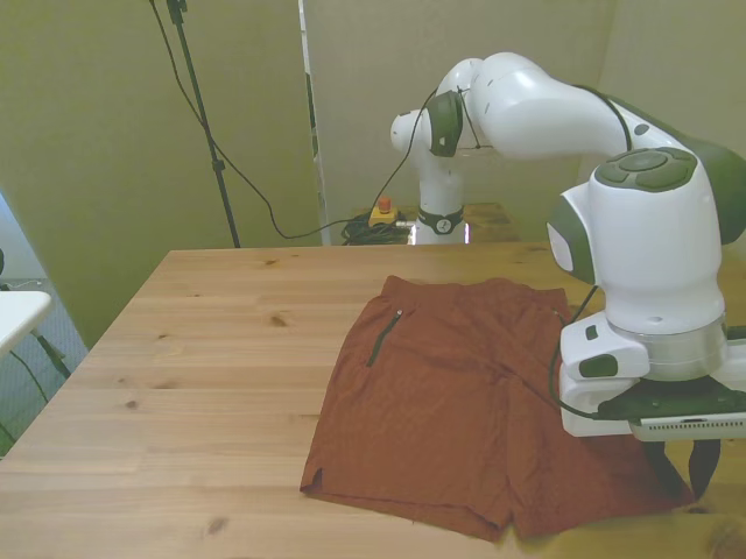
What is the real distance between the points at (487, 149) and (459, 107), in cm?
9.2
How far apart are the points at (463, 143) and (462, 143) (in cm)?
0.2
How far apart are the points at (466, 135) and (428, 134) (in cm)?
6.2
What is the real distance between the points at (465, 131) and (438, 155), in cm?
6.1
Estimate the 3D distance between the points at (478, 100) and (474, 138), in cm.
12.1
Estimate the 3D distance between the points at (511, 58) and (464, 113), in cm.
11.1
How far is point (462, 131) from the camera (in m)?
0.73
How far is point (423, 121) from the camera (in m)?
0.76
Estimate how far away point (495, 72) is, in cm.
60.3
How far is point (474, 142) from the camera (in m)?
0.75
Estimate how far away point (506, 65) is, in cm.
60.2
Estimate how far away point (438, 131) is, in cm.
73.1
